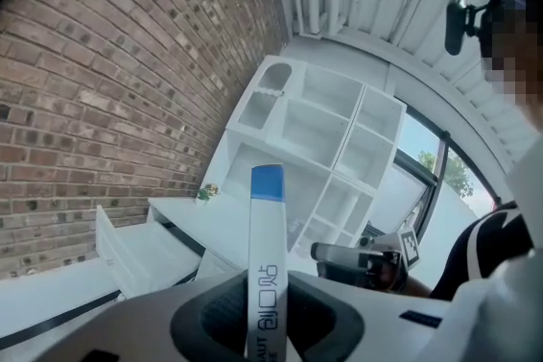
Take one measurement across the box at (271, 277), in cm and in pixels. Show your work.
True size ≈ 2.4 cm
Edge pixels: (247, 277), (287, 277)
Size in the image = 287 − 247 = 40 px
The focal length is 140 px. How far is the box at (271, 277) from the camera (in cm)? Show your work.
Depth = focal length × true size ÷ size in the image = 140 × 2.4 ÷ 40 = 8.4 cm
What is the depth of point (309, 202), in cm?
104.2
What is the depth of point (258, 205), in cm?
9.6
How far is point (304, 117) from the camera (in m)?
0.890
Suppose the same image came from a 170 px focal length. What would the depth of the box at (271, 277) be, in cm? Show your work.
Depth = focal length × true size ÷ size in the image = 170 × 2.4 ÷ 40 = 10.2 cm
